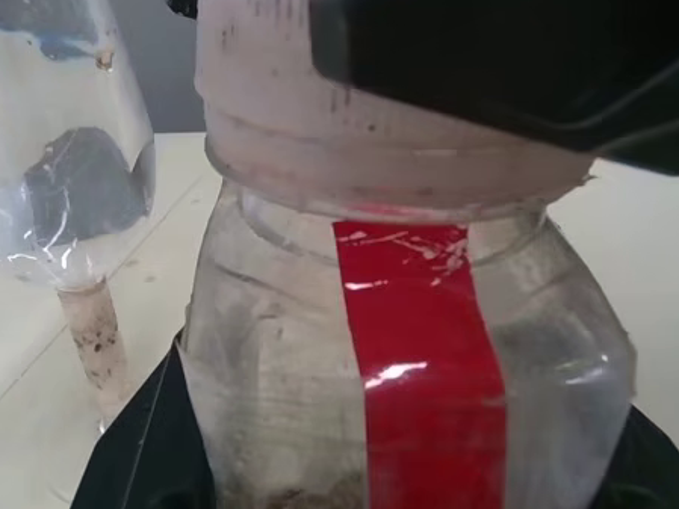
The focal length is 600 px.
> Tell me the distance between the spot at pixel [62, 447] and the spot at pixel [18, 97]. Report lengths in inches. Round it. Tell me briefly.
Just about 7 inches.
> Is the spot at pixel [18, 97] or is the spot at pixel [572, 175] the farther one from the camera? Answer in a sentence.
The spot at pixel [18, 97] is deeper.
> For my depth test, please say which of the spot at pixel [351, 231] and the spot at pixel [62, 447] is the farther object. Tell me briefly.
The spot at pixel [62, 447].
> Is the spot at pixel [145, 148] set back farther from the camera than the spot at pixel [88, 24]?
Yes.
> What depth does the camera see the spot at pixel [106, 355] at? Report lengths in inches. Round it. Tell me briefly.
Roughly 9 inches from the viewpoint.
